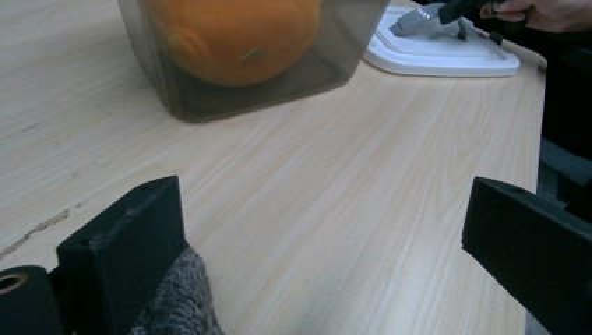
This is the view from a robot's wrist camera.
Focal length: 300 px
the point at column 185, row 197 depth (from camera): 7.9 in
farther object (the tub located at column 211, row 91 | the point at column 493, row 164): the point at column 493, row 164
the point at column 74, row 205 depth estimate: 7.2 in
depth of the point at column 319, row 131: 10.5 in
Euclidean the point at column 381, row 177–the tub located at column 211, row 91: 5.9 in
